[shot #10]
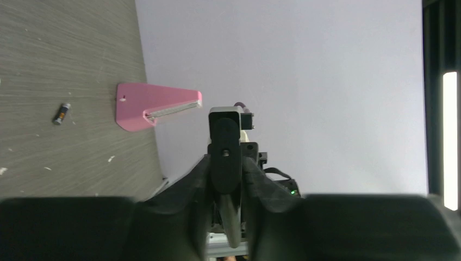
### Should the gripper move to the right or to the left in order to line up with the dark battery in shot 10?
left

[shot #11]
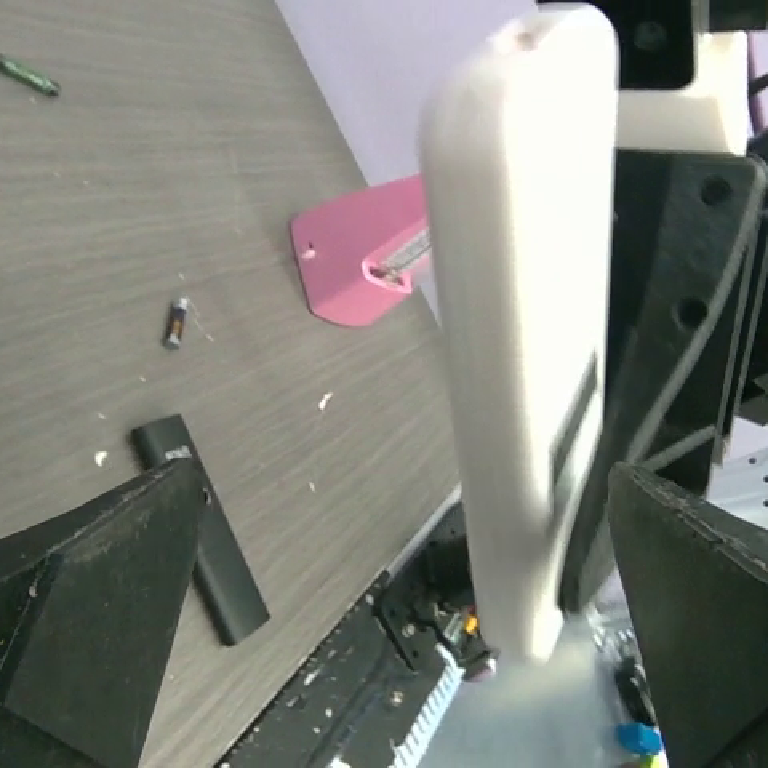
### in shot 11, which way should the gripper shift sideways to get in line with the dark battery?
left

